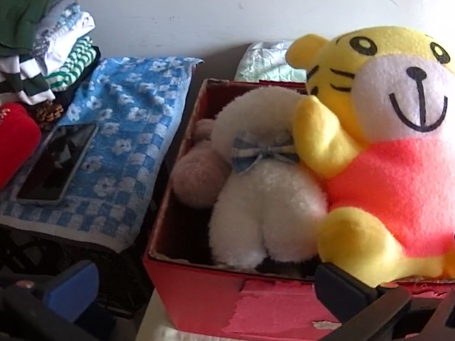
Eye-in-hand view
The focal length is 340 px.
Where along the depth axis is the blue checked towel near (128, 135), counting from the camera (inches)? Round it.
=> 19 inches, roughly.
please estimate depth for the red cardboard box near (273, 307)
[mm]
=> Estimated at 197 millimetres.
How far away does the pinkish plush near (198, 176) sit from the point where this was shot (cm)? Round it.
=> The depth is 21 centimetres.
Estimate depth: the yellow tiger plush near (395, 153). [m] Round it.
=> Approximately 0.16 metres.
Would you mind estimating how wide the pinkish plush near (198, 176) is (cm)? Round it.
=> I'd say 4 centimetres.
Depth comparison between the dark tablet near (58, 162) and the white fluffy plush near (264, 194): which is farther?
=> The dark tablet, it's more distant.
